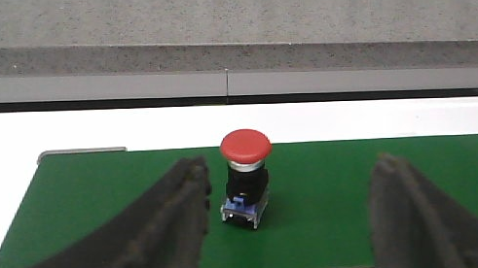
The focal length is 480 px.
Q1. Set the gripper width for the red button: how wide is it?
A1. 39 mm

